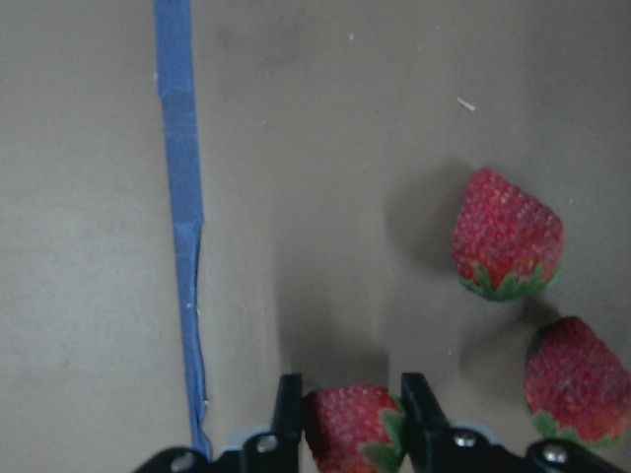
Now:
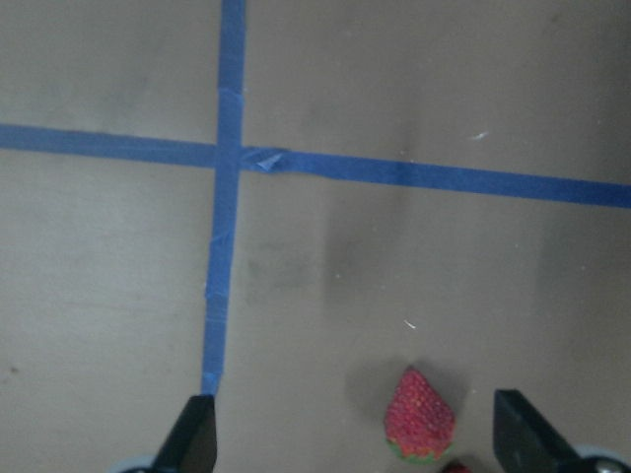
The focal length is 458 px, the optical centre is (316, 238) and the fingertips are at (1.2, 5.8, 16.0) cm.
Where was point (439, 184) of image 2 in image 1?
out of view
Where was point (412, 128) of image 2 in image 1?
out of view
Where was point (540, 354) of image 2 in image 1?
out of view
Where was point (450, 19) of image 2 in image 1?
out of view
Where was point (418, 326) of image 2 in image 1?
[480, 106]
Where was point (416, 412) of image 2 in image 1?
[503, 210]
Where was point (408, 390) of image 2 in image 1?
[483, 191]
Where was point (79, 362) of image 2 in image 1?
out of view
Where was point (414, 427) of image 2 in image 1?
[504, 230]
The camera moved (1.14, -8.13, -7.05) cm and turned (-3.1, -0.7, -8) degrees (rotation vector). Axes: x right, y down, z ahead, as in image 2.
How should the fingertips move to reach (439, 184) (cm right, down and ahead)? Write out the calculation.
In image 1: out of view, so can't triangulate
Depth ≈ 19.2 cm
Right of the camera = (x − centre x) × depth / focal length = (439 − 316) × 19.2 / 458 = 5.2 cm
Down from the camera = (y − centre y) × depth / focal length = (184 − 238) × 19.2 / 458 = -2.3 cm
From the fingertips = (right, down, depth) − fingertips = (5.2, -2.3, 19.2) − (1.2, 5.8, 16.0) = (4.0, -8.1, 3.2) cm
Between the fingers? no
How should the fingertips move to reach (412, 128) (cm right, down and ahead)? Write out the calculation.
In image 1: out of view, so can't triangulate
Depth ≈ 18.7 cm
Right of the camera = (x − centre x) × depth / focal length = (412 − 316) × 18.7 / 458 = 3.9 cm
Down from the camera = (y − centre y) × depth / focal length = (128 − 238) × 18.7 / 458 = -4.5 cm
From the fingertips = (right, down, depth) − fingertips = (3.9, -4.5, 18.7) − (1.2, 5.8, 16.0) = (2.7, -10.3, 2.7) cm
Between the fingers? no
